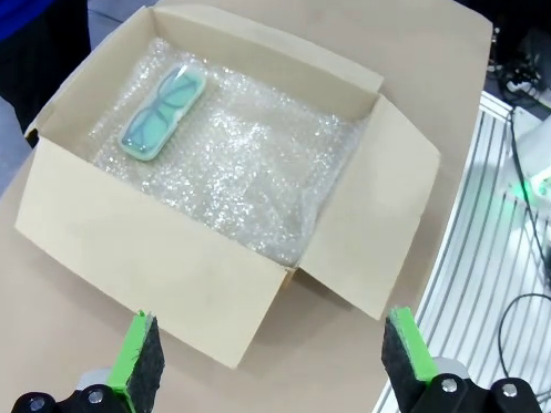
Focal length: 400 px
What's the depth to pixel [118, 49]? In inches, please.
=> Around 20.1 in.
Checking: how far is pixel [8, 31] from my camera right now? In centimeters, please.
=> Roughly 64.5 cm from the viewpoint.
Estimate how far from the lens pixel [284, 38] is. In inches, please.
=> Somewhere near 22.3 in.
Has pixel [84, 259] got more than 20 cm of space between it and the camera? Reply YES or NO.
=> YES
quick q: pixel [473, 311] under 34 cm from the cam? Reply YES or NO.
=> NO
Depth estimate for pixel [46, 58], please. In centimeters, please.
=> That's 78.0 cm.
